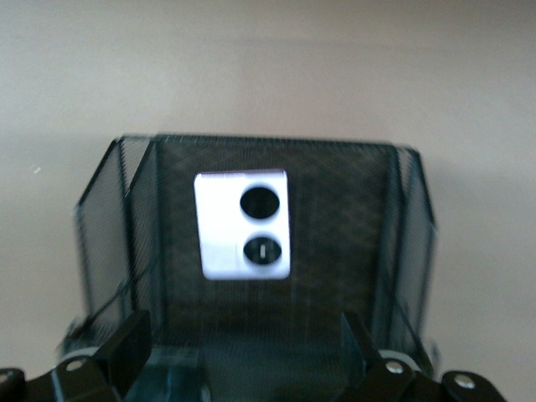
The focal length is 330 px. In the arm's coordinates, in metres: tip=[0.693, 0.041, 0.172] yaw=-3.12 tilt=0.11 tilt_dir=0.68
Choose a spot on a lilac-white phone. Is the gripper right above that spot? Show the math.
Lilac-white phone: at (244, 225)
Spot straight below the gripper: (268, 243)
Error right in the picture ≈ -0.021 m
Error up in the picture ≈ 0.017 m
Picture right, in the arm's axes = (cos(yaw), sin(yaw)) = (cos(-3.12), sin(-3.12)) = (-1.000, -0.022)
Picture up, in the arm's axes = (-sin(yaw), cos(yaw)) = (0.022, -1.000)
Move = error right * picture right + error up * picture up = -0.021 * (-1.000, -0.022) + 0.017 * (0.022, -1.000) = (0.021, -0.017) m
Target = tip + move = (0.693, 0.041) + (0.021, -0.017) = (0.714, 0.024) m
Distance to move = sqrt(0.021^2 + (-0.017)^2) = 0.027 m
Lined up (within 0.02 m)? 0.027 >= 0.02, so no
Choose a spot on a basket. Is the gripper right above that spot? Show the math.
Basket: at (410, 234)
Spot straight below the gripper: (268, 243)
Error right in the picture ≈ 0.116 m
Error up in the picture ≈ 0.014 m
Picture right, in the arm's axes = (cos(yaw), sin(yaw)) = (cos(-3.12), sin(-3.12)) = (-1.000, -0.022)
Picture up, in the arm's axes = (-sin(yaw), cos(yaw)) = (0.022, -1.000)
Move = error right * picture right + error up * picture up = 0.116 * (-1.000, -0.022) + 0.014 * (0.022, -1.000) = (-0.116, -0.017) m
Target = tip + move = (0.693, 0.041) + (-0.116, -0.017) = (0.577, 0.024) m
Distance to move = sqrt((-0.116)^2 + (-0.017)^2) = 0.117 m
Lined up (within 0.02 m)? 0.117 >= 0.02, so no
